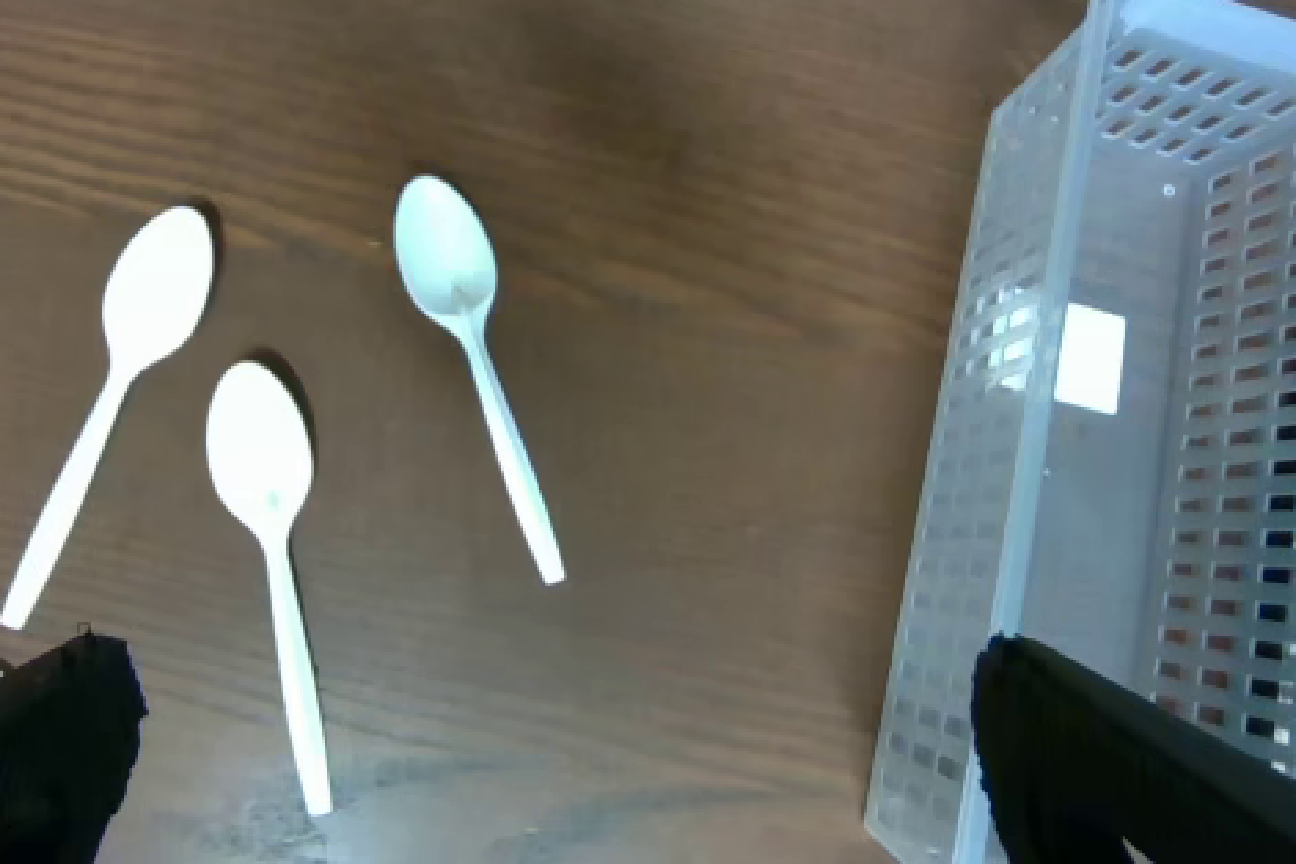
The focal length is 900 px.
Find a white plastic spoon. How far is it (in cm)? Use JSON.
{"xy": [438, 232], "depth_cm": 36.2}
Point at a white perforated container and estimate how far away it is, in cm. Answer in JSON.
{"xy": [1159, 496], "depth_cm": 38.2}
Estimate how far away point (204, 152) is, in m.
0.368
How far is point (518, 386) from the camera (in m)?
0.364
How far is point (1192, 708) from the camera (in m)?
0.341
